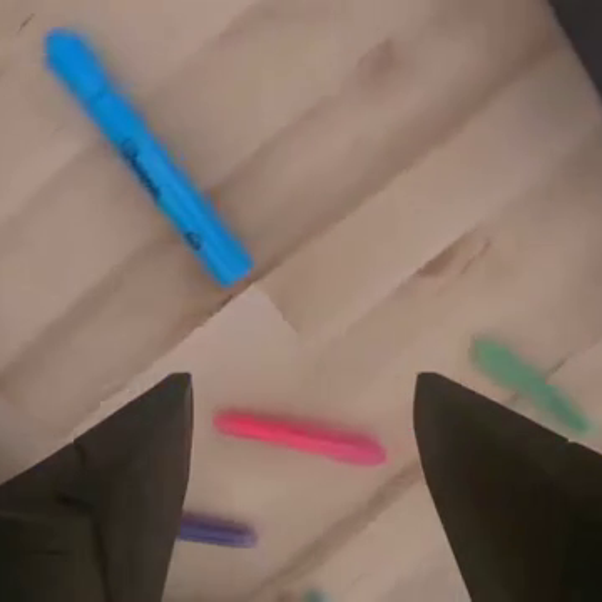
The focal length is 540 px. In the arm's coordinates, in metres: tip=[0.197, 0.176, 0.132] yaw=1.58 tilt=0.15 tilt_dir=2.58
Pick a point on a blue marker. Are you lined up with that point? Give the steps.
Blue marker: at (181, 201)
Spot straight below the gripper: (254, 272)
Error right in the image ≈ -0.032 m
Error up in the image ≈ 0.033 m
Image right, in the arm's axes = (cos(yaw), sin(yaw)) = (cos(1.58), sin(1.58)) = (-0.009, 1.000)
Image up, in the arm's axes = (-sin(yaw), cos(yaw)) = (-1.000, -0.009)
Move = error right × image right + error up × image up = -0.032 × (-0.009, 1.000) + 0.033 × (-1.000, -0.009) = (-0.033, -0.032) m
New position = tip + move = (0.197, 0.176) + (-0.033, -0.032) = (0.164, 0.144) m
Length of the move = √((-0.033)² + (-0.032)²) = 0.046 m
Lined up (within 0.02 m)? 0.046 ≥ 0.02, so no
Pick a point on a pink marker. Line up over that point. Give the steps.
Pink marker: at (352, 448)
Spot straight below the gripper: (254, 272)
Error right in the image ≈ 0.049 m
Error up in the image ≈ -0.090 m
Image right, in the arm's axes = (cos(yaw), sin(yaw)) = (cos(1.58), sin(1.58)) = (-0.009, 1.000)
Image up, in the arm's axes = (-sin(yaw), cos(yaw)) = (-1.000, -0.009)
Move = error right × image right + error up × image up = 0.049 × (-0.009, 1.000) + (-0.090) × (-1.000, -0.009) = (0.090, 0.050) m
New position = tip + move = (0.197, 0.176) + (0.090, 0.050) = (0.287, 0.226) m
Length of the move = √(0.090² + 0.050²) = 0.103 m
Lined up to begin with (within 0.02 m)? 0.103 ≥ 0.02, so no
